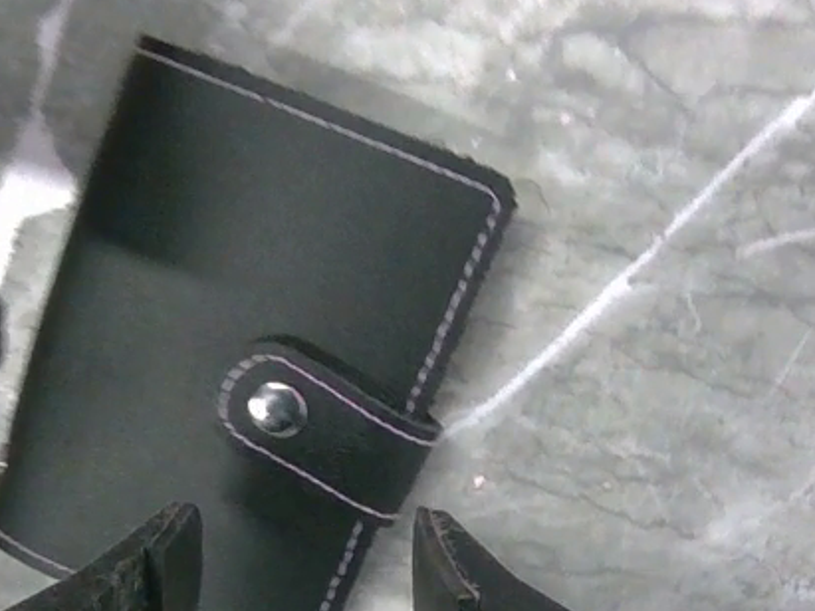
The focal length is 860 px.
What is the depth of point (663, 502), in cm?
17.2
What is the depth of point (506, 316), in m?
0.17
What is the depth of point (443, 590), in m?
0.12
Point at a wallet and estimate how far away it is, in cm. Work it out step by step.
Position in the image: (284, 235)
Endpoints: (53, 290), (437, 435)
Size in pixels = sqrt((437 - 53)^2 + (435 - 290)^2) = 410 px
True size: about 7.9 cm
Distance = focal length * true size / size in pixels = 860 * 7.9 / 410 = 16.6 cm
